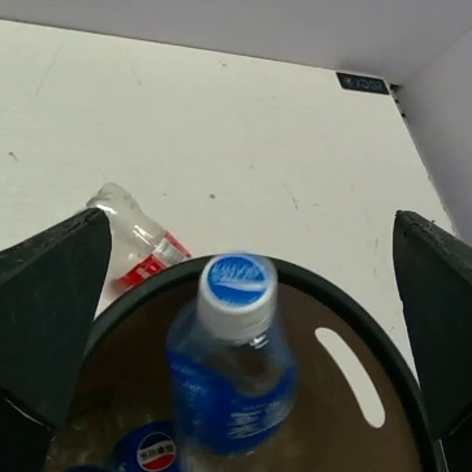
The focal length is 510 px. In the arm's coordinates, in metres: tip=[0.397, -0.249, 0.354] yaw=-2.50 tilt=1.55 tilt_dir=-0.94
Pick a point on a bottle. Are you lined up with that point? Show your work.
Bottle: at (232, 367)
Spot straight below the gripper: (127, 333)
Gap right in the image: about 0.044 m
Gap up in the image: about -0.012 m
Image right, in the arm's axes = (cos(yaw), sin(yaw)) = (cos(-2.50), sin(-2.50)) = (-0.801, -0.598)
Image up, in the arm's axes = (-sin(yaw), cos(yaw)) = (0.598, -0.801)
Move = gap right * image right + gap up * image up = 0.044 * (-0.801, -0.598) + (-0.012) * (0.598, -0.801) = (-0.042, -0.017) m
New position = tip + move = (0.397, -0.249) + (-0.042, -0.017) = (0.355, -0.266) m
Length of the move = sqrt((-0.042)^2 + (-0.017)^2) = 0.045 m
Lined up (within 0.02 m)? 0.045 >= 0.02, so no
